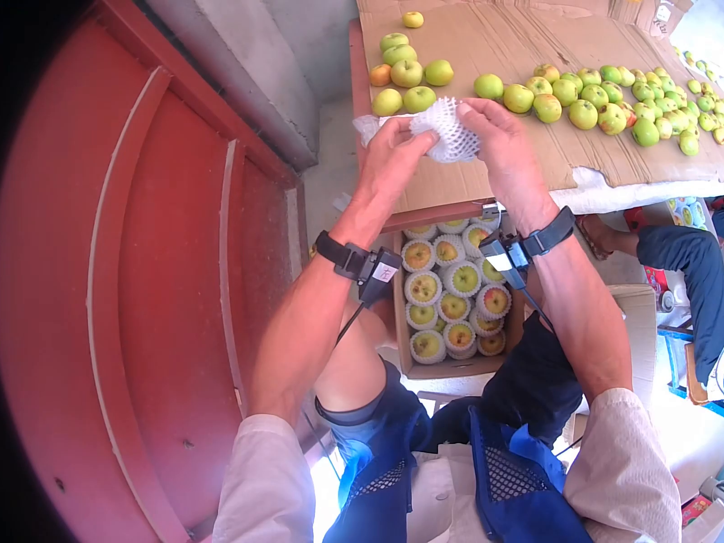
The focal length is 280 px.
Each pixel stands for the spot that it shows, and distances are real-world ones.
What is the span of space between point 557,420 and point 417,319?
399 mm

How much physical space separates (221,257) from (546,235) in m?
0.58

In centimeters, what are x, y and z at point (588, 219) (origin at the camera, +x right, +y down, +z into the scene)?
(71.4, -17.9, 66.1)

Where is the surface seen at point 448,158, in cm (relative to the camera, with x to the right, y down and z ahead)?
(9.8, -13.7, 30.1)

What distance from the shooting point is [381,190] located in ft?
0.92

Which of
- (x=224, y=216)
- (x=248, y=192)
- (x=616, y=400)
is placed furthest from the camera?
(x=248, y=192)

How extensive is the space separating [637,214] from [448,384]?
2.912 ft

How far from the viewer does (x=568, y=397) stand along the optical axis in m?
0.29

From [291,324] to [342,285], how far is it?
71 millimetres

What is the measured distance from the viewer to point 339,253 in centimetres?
29.3

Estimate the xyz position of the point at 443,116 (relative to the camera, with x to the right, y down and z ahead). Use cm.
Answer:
(8.6, -18.0, 27.5)

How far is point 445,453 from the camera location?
1.171ft

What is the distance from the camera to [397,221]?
451 millimetres

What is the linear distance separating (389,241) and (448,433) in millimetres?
420

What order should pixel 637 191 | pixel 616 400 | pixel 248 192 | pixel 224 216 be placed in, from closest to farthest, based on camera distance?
pixel 616 400, pixel 637 191, pixel 224 216, pixel 248 192

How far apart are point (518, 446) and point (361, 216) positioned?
33.4 cm

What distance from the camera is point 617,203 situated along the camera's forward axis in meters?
0.34

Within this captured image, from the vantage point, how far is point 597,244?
63.9 cm

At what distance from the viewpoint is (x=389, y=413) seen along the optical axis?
16.06 inches

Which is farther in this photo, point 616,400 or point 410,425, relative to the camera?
point 410,425

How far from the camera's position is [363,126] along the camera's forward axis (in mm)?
476

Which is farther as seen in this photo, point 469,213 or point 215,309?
point 215,309

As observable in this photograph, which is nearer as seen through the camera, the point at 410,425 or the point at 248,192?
the point at 410,425
